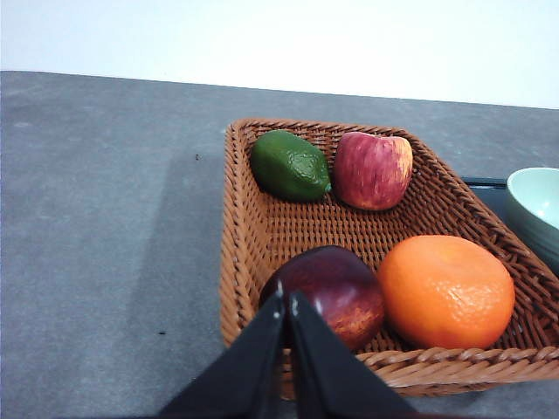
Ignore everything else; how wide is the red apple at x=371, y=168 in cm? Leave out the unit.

6.7

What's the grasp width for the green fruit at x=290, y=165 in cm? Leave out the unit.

8.1

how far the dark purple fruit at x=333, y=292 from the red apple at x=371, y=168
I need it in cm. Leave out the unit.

16.2

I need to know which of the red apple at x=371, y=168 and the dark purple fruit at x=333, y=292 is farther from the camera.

red apple

